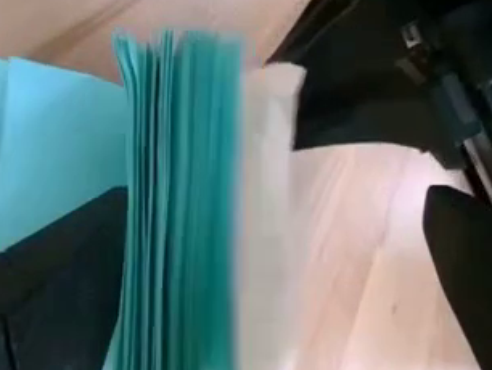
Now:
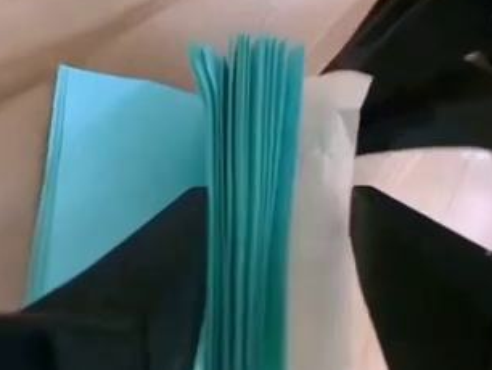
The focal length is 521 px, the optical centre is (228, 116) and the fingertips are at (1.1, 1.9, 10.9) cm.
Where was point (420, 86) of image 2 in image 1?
[340, 87]
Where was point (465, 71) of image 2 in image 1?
[380, 74]
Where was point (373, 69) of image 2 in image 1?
[307, 64]
